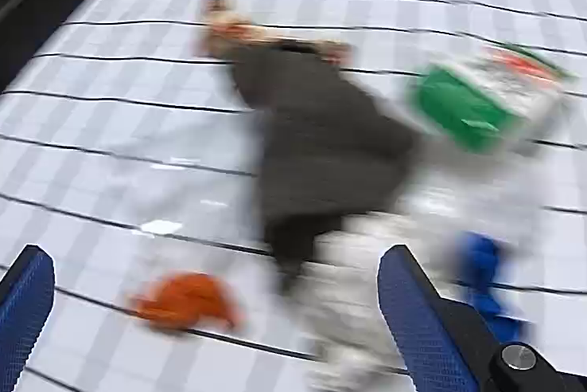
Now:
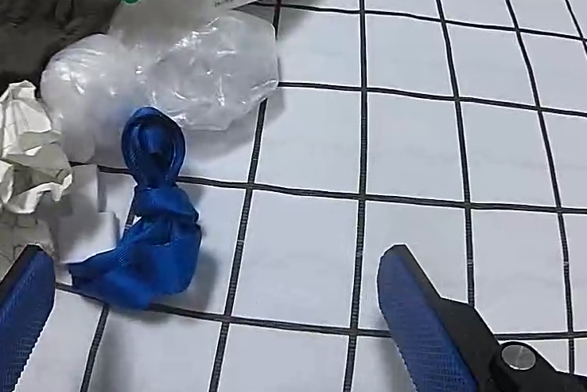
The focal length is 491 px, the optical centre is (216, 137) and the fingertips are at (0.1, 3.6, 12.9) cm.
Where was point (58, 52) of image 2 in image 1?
[399, 186]
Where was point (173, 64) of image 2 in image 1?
[491, 200]
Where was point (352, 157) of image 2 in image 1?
out of view
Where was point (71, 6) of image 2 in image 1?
[385, 139]
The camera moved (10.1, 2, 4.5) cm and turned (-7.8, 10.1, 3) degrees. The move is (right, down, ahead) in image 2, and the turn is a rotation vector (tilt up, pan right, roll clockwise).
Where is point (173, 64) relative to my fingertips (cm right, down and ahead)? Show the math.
In image 1: (491, 200)
Lens distortion: too large to triangulate
Depth by eye ~ 16.4 cm
Right of the camera = (x - centre x) * depth / focal length = (173 - 216) * 16.4 / 491 = -1.4 cm
Down from the camera = (y - centre y) * depth / focal length = (64 - 137) * 16.4 / 491 = -2.4 cm
Offset = (right, down, depth) - fingertips = (-1.4, -2.4, 16.4) - (0.1, 3.6, 12.9) = (-1.5, -6.0, 3.5) cm
Is that point where the fingertips would close? no
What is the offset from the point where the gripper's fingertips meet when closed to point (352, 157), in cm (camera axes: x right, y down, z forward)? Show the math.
In image 1: out of view, so can't triangulate
Depth by eye ~ 17.1 cm
Right of the camera ~ 4.9 cm
Down from the camera ~ 0.7 cm
Offset = (right, down, depth) - fingertips = (4.9, 0.7, 17.1) - (0.1, 3.6, 12.9) = (4.8, -2.9, 4.2) cm
Is that point where the fingertips would close? no
